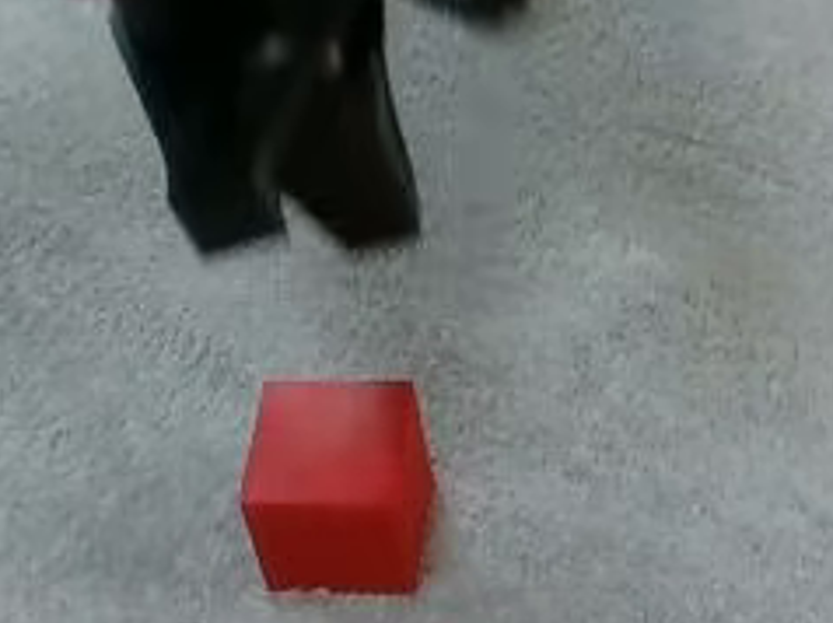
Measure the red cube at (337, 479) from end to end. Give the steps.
Physical size ≈ 5.2 cm
Edge pixels: (337, 383), (337, 589)
Size in pixels = 589 − 383 = 206 px
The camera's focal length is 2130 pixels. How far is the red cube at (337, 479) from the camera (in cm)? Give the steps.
Depth = focal length × physical size ÷ size in pixels = 2130 × 5.2 ÷ 206 = 53.8 cm
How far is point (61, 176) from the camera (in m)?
0.654
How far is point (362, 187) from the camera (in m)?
0.516
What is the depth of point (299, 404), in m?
0.534
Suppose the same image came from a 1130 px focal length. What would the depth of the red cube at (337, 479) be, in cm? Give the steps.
Depth = focal length × physical size ÷ size in pixels = 1130 × 5.2 ÷ 206 = 28.5 cm
